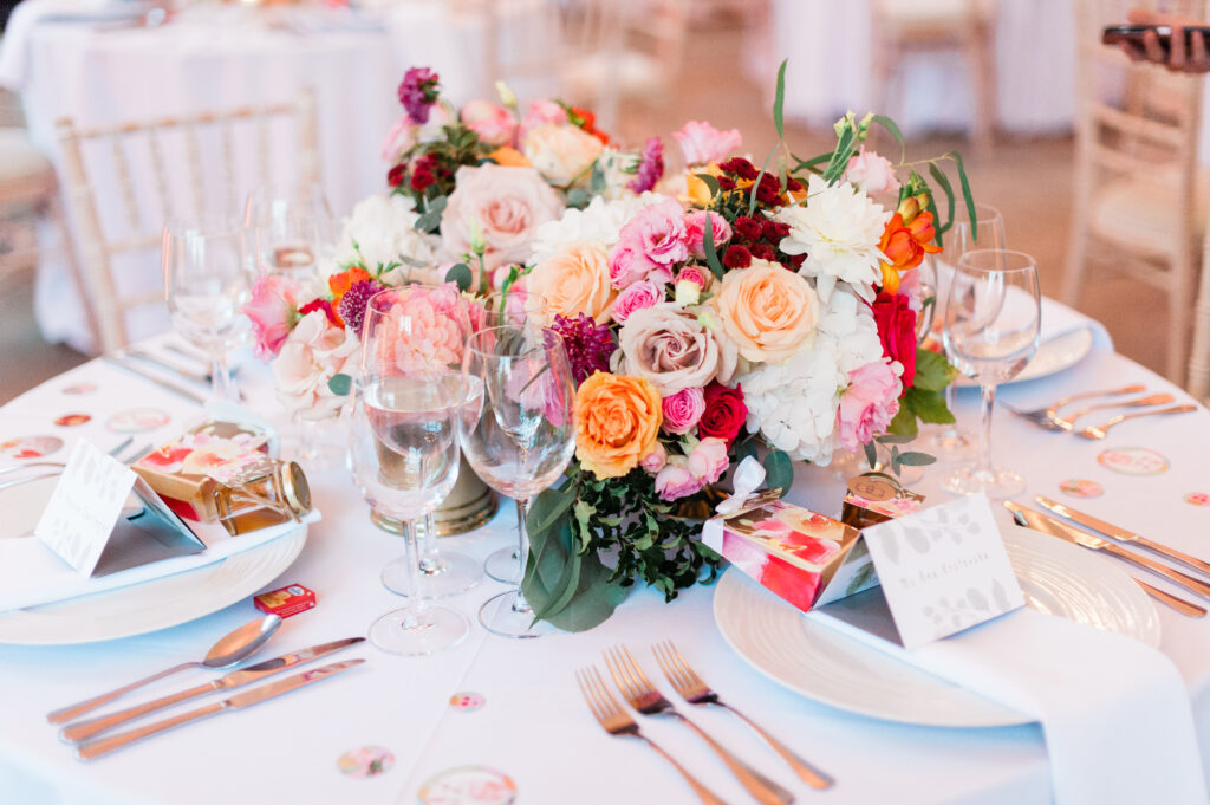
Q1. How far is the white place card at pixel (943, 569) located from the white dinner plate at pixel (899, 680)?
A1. 7.7 cm

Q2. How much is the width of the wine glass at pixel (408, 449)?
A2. About 6.5 cm, judging by the image.

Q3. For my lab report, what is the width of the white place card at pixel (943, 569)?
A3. I'd say 8.5 cm.

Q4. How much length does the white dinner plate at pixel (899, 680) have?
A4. Around 26.0 cm, longest side.

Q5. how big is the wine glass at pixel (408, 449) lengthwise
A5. About 22.8 cm, I think.

